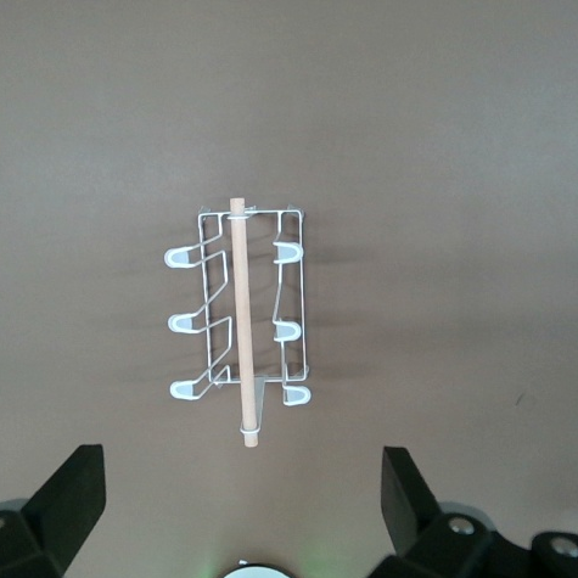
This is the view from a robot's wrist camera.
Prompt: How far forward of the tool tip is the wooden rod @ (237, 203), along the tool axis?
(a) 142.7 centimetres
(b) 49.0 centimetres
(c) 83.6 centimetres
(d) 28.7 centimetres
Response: d

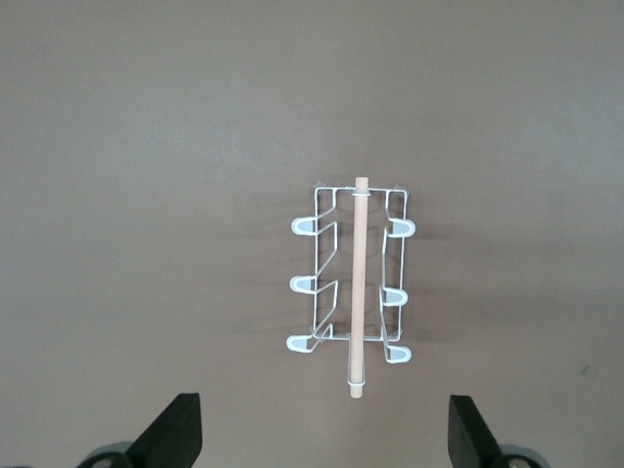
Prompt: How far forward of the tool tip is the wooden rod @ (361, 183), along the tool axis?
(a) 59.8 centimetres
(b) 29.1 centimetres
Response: b

